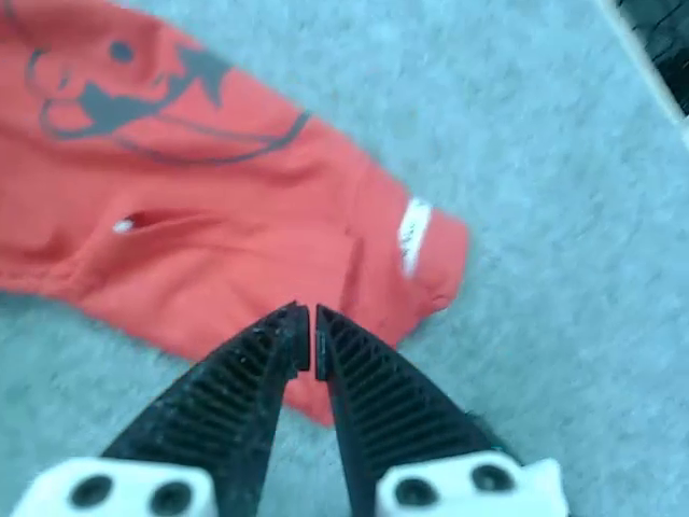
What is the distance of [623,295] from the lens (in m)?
0.29

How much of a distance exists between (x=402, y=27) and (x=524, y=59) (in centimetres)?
7.2

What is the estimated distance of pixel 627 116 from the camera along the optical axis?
284 millimetres

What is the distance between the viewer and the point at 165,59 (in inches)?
8.73

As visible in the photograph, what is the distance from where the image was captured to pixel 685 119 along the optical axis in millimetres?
294

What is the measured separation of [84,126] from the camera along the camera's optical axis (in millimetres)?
215

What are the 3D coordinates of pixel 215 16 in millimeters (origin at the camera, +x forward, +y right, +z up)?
(228, -57, 109)

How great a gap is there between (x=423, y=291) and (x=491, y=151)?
96 millimetres

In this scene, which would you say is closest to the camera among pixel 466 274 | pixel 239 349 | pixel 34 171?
pixel 239 349

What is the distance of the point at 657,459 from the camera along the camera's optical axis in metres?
0.30

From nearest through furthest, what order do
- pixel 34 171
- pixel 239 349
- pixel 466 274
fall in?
pixel 239 349 → pixel 34 171 → pixel 466 274

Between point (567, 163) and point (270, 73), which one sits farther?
point (567, 163)

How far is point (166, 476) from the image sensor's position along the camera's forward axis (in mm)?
75

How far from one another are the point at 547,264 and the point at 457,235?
0.08m

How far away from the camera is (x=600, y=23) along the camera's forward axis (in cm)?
27.7

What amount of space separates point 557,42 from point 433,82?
0.256 feet

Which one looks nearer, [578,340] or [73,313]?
[73,313]

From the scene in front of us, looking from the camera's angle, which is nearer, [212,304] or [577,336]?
[212,304]

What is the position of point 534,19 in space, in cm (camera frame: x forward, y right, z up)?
(26.7, 10.6, 12.6)

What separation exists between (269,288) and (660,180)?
24.1 centimetres

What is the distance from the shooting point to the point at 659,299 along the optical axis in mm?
296

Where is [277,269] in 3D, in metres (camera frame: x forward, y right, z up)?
(0.225, -0.028, -0.008)

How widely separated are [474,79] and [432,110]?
29mm
